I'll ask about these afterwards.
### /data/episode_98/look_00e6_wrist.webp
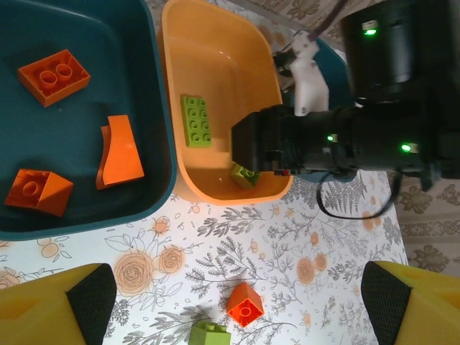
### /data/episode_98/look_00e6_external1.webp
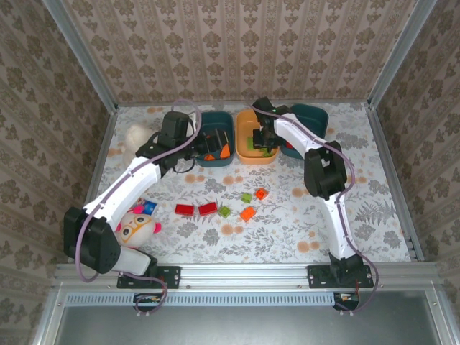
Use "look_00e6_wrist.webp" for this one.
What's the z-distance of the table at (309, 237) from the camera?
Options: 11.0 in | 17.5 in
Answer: 17.5 in
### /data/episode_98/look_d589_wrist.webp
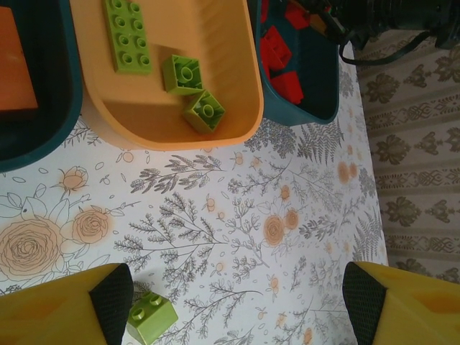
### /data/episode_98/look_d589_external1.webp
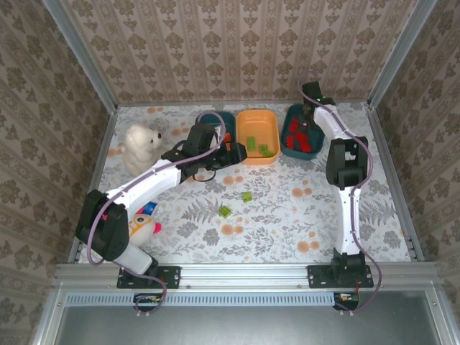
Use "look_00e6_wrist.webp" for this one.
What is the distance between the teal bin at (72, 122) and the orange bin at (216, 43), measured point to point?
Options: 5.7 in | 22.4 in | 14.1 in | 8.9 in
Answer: 8.9 in
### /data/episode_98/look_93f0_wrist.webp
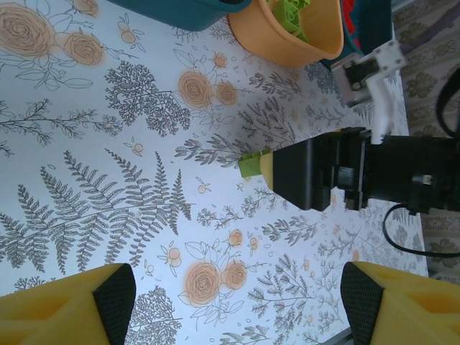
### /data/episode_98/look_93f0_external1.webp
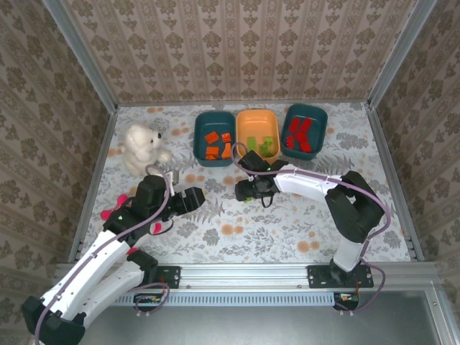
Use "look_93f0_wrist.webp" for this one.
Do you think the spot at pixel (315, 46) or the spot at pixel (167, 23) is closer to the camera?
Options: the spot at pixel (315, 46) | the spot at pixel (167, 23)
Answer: the spot at pixel (167, 23)
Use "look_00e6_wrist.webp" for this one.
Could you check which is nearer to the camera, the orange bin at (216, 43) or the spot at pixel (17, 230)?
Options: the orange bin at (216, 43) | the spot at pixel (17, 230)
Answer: the spot at pixel (17, 230)
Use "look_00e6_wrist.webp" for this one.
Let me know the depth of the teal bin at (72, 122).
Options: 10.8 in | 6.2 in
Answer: 10.8 in
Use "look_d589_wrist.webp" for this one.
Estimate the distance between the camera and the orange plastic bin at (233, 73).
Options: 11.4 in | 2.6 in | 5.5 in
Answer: 11.4 in
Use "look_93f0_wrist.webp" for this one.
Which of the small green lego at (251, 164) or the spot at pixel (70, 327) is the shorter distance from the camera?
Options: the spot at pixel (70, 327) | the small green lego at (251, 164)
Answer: the spot at pixel (70, 327)
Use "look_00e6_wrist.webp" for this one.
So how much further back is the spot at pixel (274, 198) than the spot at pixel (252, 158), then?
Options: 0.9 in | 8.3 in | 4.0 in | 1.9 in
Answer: 1.9 in
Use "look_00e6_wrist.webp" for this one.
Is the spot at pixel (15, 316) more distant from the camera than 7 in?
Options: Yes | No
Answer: No
